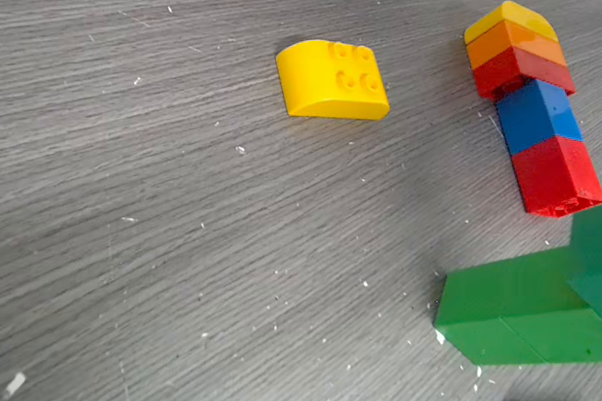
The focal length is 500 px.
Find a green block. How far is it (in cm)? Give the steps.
Location: (512, 314)
Edges: (532, 254), (535, 362)
Size in pixels = √((535 - 532)² + (362 - 254)²) = 108 px
Real size ≈ 4.4 cm
Distance = focal length × real size / size in pixels = 500 × 4.4 / 108 = 20.4 cm
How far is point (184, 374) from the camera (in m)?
0.176
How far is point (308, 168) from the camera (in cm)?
24.1
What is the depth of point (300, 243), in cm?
22.2
